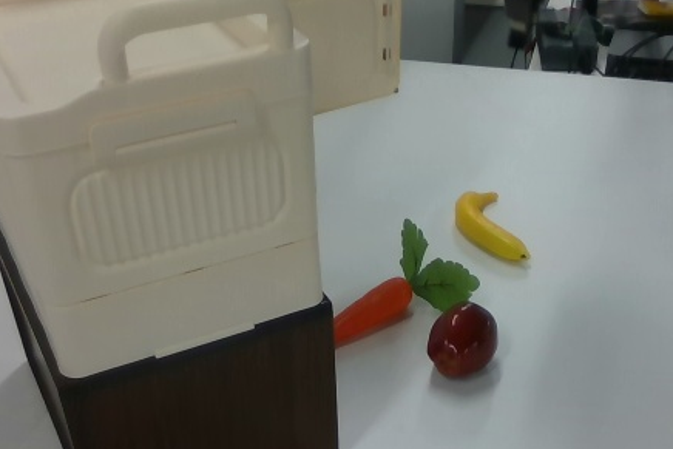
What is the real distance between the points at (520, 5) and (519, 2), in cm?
0.6
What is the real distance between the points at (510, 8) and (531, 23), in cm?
5.3
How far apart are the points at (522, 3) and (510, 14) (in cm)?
3.4
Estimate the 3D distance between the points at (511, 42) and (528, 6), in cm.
6.9
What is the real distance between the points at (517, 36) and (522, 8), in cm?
6.0
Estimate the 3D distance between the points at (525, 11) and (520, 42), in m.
0.06
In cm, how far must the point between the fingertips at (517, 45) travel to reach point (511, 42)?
1.6
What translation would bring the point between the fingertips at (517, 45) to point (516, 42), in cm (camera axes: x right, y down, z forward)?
-0.5, 0.1, -1.6
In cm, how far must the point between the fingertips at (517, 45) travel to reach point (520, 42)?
1.9
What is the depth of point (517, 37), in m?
1.08
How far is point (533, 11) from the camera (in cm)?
105.6
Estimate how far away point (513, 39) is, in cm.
108.6
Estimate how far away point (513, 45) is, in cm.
109.8
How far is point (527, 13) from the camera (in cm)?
103.0
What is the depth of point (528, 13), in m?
1.04
